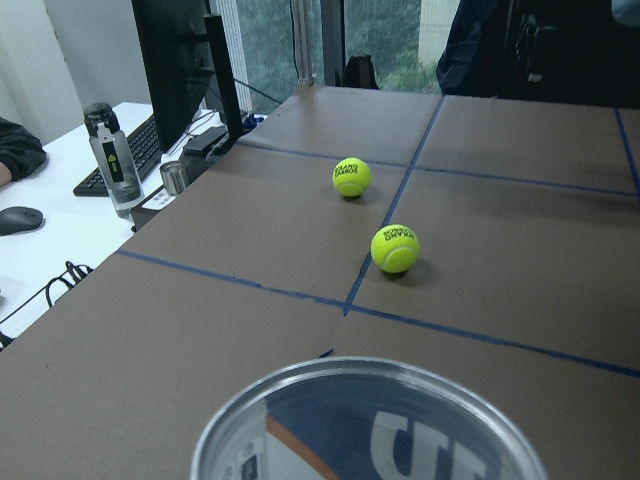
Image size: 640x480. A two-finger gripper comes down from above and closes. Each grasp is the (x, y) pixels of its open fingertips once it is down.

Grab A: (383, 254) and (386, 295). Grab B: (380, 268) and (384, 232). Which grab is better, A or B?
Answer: B

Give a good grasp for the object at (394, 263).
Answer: [[365, 249], [423, 247]]

